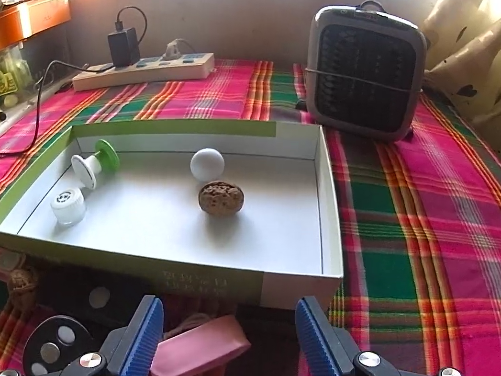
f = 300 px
Physically speaking, which is wider, the grey square fan or the walnut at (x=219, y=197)?
A. the grey square fan
B. the walnut
Answer: A
Taking the grey square fan as the fixed target, in which direction, right or left, must the plaid cloth at (x=456, y=277) travel within the frame?
A. right
B. left
Answer: B
in this photo, which way does the plaid cloth at (x=456, y=277) have to slide to end up at the walnut: right or left?
A. left
B. right
Answer: A
Picture-wise, does getting the plaid cloth at (x=456, y=277) to the grey square fan require moving it down or up?
A. down
B. up
Answer: B
